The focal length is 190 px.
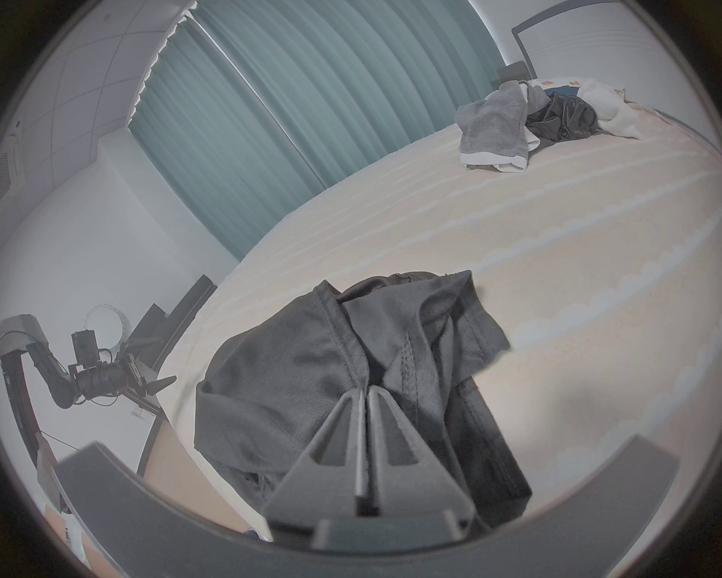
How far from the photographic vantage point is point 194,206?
1.79 m

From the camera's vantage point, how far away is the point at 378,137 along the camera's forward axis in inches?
48.02

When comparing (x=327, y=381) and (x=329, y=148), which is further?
(x=329, y=148)

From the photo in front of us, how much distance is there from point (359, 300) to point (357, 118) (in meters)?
1.58

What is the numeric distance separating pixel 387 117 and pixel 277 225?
112.2cm

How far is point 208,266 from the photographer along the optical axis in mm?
1970

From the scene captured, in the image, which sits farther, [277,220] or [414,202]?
[277,220]

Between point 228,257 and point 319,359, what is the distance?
2.71 m

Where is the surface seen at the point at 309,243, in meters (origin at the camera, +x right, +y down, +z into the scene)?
(-0.123, -0.110, 0.455)

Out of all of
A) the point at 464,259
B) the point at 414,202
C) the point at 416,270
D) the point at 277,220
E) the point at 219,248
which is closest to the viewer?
the point at 464,259

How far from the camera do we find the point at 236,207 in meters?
1.79

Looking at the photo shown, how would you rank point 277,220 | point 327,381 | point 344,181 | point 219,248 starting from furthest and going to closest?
point 219,248 → point 277,220 → point 344,181 → point 327,381

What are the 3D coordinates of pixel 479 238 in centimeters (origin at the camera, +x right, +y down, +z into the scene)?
(11.6, -5.0, 17.0)

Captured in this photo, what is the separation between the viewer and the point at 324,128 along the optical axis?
3.968ft

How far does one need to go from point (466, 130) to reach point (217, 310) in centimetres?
82.0

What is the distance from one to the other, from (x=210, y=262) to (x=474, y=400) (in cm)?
270.6

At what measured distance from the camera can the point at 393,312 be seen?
142 millimetres

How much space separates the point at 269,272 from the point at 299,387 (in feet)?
1.33

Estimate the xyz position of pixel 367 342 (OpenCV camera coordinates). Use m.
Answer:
(0.006, 0.040, 0.142)

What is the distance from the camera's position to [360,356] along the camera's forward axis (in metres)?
0.13

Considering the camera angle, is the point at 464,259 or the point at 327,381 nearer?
the point at 327,381

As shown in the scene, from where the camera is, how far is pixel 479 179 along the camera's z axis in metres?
0.25

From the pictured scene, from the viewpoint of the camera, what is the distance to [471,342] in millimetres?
117
